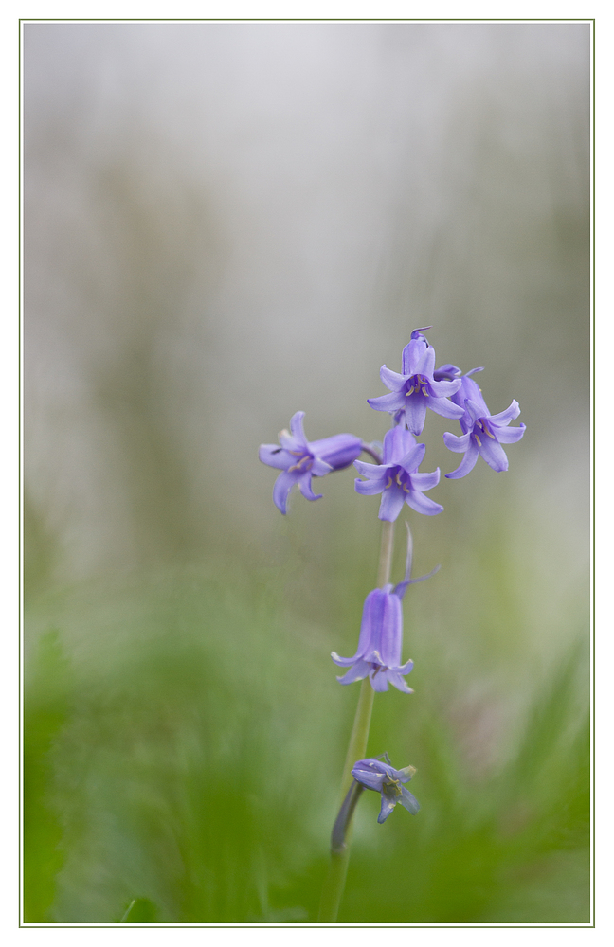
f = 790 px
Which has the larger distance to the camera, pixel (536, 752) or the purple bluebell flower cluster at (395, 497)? I'd go with pixel (536, 752).
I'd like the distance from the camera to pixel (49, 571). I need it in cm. Looks like 26.5 cm.
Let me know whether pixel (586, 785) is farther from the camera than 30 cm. Nope
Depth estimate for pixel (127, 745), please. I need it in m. Estimated at 0.238 m.
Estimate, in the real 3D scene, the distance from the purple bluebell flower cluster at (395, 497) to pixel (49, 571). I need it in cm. Roughly 13.8 cm.
